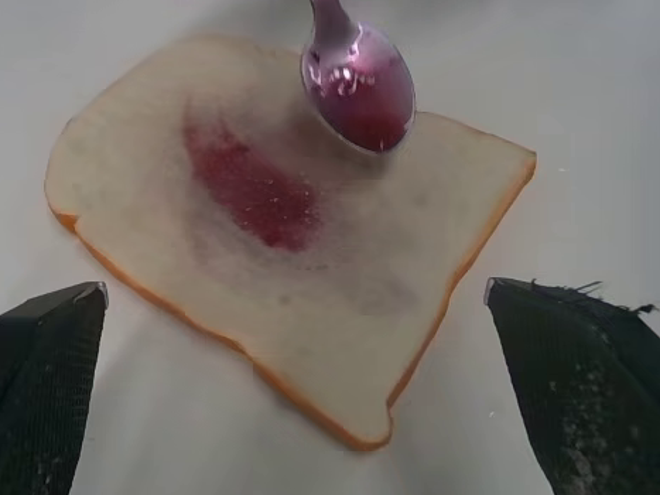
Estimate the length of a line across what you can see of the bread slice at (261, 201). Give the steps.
Real size ≈ 12.9 cm
Edge pixels: (88, 107), (447, 302)
Size in the image = √((447 - 88)² + (302 - 107)²) = 409 px
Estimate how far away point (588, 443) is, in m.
0.073
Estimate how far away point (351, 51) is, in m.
0.155
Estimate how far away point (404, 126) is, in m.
0.165
